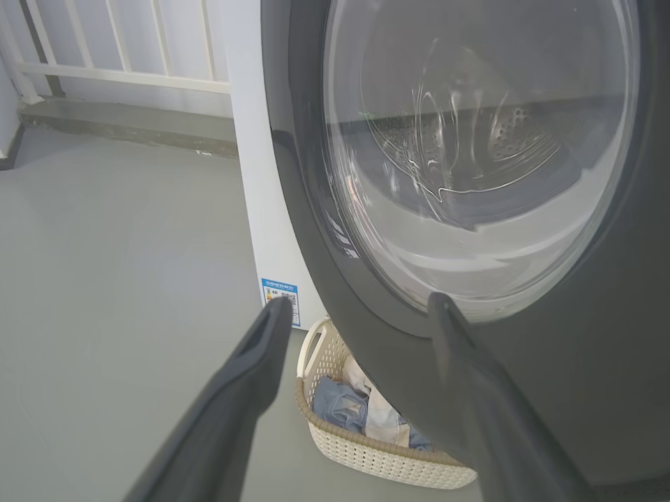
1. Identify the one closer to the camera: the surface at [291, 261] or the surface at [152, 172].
The surface at [291, 261].
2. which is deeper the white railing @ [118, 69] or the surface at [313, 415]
The white railing @ [118, 69].
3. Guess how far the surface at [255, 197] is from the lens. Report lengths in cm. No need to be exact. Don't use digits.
Forty-nine centimetres.
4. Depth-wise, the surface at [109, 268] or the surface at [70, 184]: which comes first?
The surface at [109, 268].
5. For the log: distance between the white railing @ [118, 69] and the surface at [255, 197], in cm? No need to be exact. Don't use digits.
Ninety-seven centimetres.
